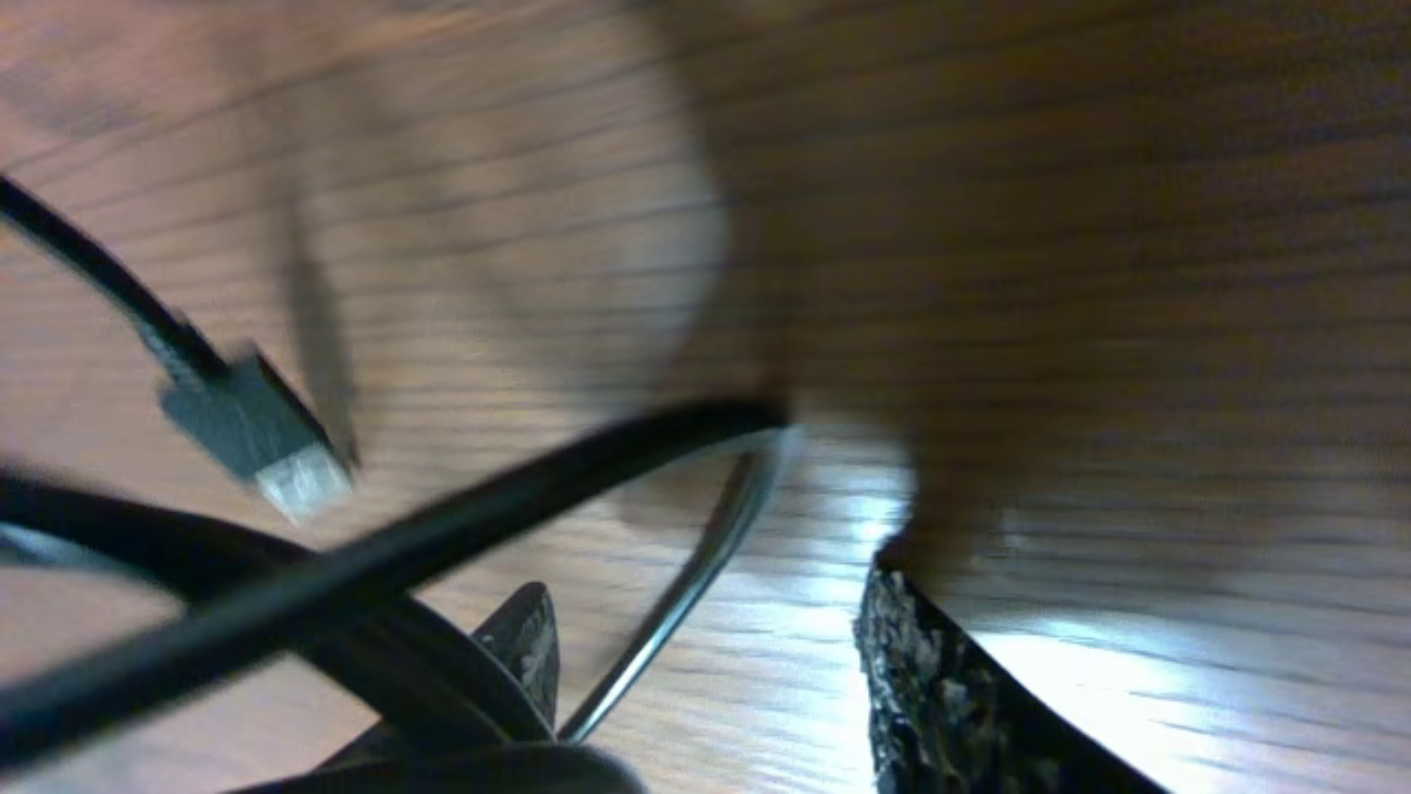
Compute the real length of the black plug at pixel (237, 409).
0.031 m.
